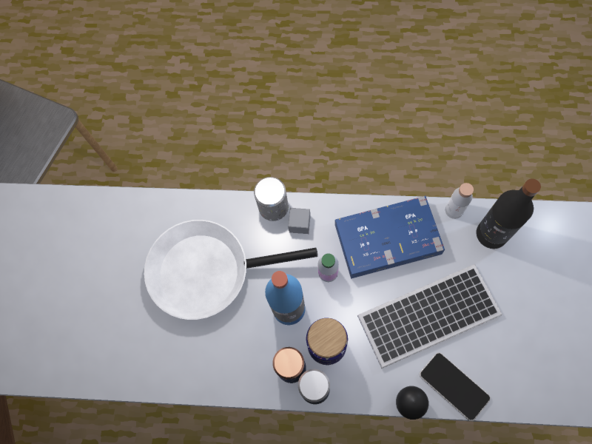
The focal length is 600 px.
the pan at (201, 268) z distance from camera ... 1.45m.
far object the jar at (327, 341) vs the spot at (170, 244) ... The spot at (170, 244).
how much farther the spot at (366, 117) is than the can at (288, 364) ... 1.36m.
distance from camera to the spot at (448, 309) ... 1.37m.
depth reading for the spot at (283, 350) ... 1.26m.
